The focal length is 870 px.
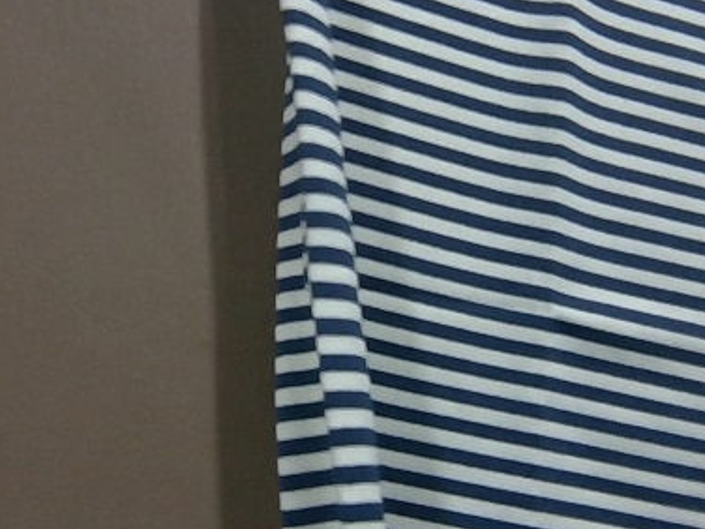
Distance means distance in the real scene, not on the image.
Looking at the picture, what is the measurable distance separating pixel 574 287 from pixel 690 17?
0.077 meters

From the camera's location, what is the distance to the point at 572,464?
7.72 inches

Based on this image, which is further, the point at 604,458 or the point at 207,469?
the point at 604,458

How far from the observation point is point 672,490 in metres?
0.202

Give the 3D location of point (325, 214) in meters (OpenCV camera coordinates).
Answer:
(-0.005, -0.009, 0.162)

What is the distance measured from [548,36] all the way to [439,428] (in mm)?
94

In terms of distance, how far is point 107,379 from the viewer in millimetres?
173

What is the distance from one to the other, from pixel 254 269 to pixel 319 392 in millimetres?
29

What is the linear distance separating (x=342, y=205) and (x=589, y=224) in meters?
0.070

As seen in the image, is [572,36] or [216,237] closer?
[216,237]

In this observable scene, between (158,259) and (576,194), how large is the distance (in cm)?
9.6

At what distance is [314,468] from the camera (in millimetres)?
174

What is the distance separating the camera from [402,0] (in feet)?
0.638

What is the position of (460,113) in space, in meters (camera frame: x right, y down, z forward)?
(0.024, -0.034, 0.197)

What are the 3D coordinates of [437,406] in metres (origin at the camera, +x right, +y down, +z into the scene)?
(0.018, 0.030, 0.189)

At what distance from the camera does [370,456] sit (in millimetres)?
158

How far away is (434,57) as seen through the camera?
0.196 metres

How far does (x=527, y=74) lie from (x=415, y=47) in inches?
1.10

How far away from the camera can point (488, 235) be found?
7.73 inches

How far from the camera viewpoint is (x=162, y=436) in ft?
0.575

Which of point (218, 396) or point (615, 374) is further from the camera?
point (615, 374)
